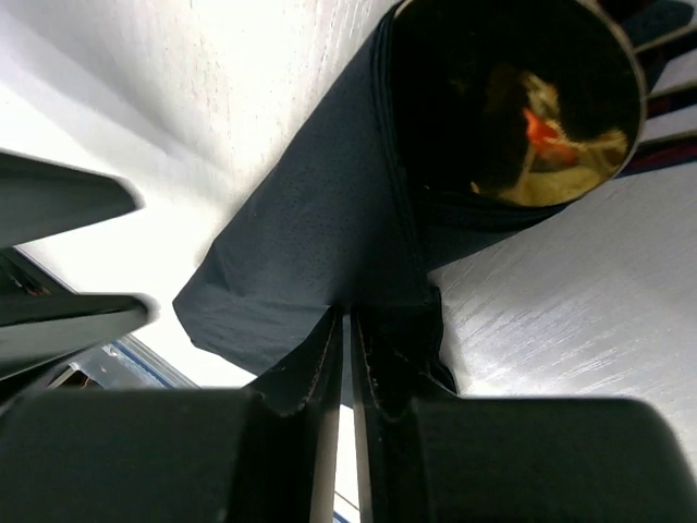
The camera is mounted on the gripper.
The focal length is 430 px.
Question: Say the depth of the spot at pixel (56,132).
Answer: About 189 mm from the camera.

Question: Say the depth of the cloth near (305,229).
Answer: About 117 mm from the camera.

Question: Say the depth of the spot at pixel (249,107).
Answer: About 117 mm from the camera.

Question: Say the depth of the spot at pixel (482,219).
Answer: About 92 mm from the camera.

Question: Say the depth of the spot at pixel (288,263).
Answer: About 132 mm from the camera.

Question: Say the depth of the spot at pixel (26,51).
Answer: About 157 mm from the camera.

